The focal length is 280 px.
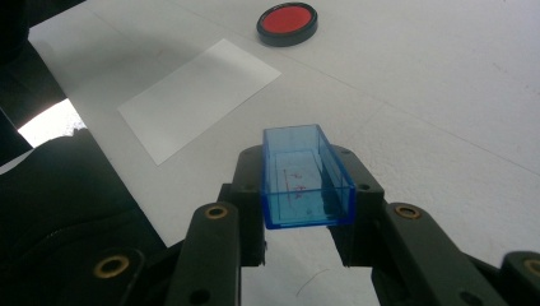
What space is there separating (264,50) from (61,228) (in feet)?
0.827

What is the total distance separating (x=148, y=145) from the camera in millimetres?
256

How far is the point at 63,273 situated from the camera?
0.199 m

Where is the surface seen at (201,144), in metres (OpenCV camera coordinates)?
(-0.059, -0.007, 0.243)

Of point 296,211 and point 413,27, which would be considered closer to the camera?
point 296,211

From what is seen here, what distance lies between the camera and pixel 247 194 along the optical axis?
0.076 metres

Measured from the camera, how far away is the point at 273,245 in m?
0.181

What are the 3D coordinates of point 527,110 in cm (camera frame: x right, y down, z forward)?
(18.7, -3.0, 19.9)

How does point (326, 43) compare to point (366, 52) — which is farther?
point (326, 43)

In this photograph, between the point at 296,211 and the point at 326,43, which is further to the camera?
the point at 326,43

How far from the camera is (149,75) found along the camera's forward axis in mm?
321

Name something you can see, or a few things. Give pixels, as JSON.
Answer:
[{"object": "blue cap", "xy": [306, 175]}]

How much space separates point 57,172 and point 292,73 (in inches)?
9.61

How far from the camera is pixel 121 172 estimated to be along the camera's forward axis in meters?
0.243

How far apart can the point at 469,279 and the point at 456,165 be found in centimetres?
16.5

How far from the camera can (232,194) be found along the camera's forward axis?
7.7cm

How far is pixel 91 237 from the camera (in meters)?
0.214

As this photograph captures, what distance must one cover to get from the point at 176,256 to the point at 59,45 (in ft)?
1.608
